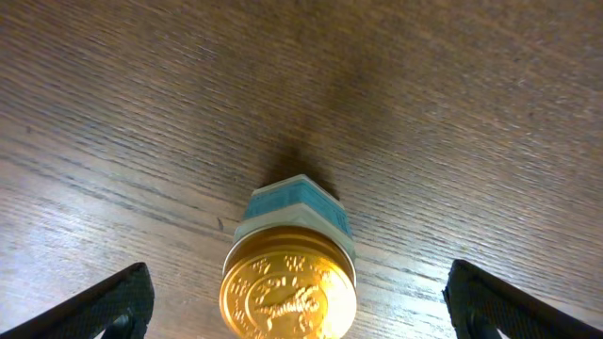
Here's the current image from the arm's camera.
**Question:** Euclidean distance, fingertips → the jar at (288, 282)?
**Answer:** 1.3cm

